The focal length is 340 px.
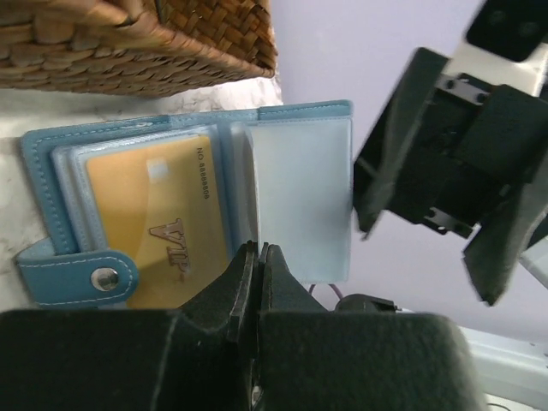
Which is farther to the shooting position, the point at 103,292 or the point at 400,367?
the point at 103,292

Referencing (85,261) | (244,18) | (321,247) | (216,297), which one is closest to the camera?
(216,297)

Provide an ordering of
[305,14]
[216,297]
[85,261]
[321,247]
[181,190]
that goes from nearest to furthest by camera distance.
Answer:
[216,297], [85,261], [181,190], [321,247], [305,14]

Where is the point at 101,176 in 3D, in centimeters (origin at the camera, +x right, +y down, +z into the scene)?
(-6.3, -1.2, 12.1)

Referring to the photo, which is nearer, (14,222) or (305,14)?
(14,222)

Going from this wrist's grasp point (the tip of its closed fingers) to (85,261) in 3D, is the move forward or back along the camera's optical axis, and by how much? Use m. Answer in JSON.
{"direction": "back", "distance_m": 0.030}

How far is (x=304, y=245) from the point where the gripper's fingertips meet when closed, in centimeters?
3.7

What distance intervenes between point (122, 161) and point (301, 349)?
116 mm

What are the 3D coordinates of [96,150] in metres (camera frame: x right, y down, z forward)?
(-0.065, -0.021, 0.119)

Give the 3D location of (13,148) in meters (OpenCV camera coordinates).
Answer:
(-0.100, -0.023, 0.126)

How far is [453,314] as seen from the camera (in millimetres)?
654

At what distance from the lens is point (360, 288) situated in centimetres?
68.8

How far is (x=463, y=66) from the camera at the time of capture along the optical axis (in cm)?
21.3

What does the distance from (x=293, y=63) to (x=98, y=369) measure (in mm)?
658

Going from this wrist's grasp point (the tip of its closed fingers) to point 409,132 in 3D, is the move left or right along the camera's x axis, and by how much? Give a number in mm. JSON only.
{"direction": "right", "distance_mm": 82}

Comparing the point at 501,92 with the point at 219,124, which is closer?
the point at 219,124

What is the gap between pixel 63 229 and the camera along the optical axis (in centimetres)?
12.3

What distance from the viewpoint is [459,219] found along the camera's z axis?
230 millimetres

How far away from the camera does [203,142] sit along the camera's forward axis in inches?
5.85

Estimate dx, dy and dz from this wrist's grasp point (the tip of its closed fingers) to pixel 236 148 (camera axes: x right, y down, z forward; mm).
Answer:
(-12, -48, 12)

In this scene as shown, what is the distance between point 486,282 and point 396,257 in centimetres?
52.2

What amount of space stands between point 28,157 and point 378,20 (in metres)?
0.615

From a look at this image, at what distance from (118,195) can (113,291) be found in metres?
0.036

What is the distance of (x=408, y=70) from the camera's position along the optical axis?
0.198m

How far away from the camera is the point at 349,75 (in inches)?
23.90

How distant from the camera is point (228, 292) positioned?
91mm
